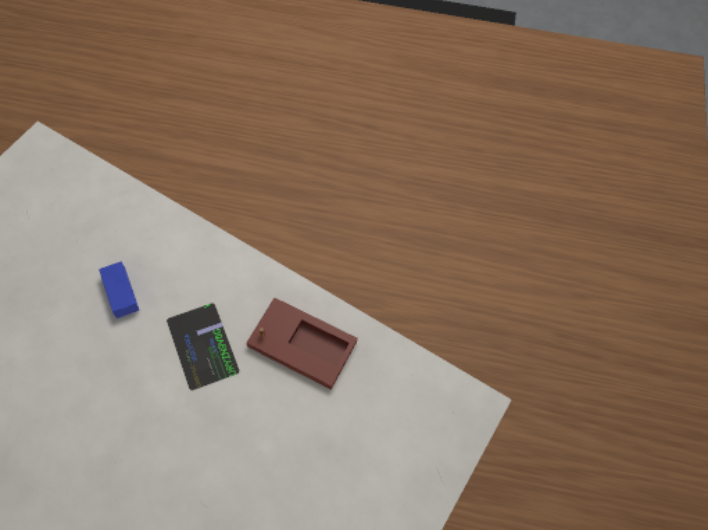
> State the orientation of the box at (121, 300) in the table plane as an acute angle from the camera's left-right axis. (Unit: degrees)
65 degrees
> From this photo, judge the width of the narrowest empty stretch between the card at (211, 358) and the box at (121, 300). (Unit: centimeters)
3.2 cm
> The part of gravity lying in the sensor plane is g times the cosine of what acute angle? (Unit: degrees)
61 degrees
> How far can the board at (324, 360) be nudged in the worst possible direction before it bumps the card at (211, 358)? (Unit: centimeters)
1.6 cm
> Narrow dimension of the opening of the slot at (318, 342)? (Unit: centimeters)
3.0 cm
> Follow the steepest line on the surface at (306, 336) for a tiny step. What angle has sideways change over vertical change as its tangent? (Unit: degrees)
89 degrees
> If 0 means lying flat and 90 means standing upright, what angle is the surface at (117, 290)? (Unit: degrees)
0 degrees
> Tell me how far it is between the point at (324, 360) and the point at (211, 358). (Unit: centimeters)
11.7 cm
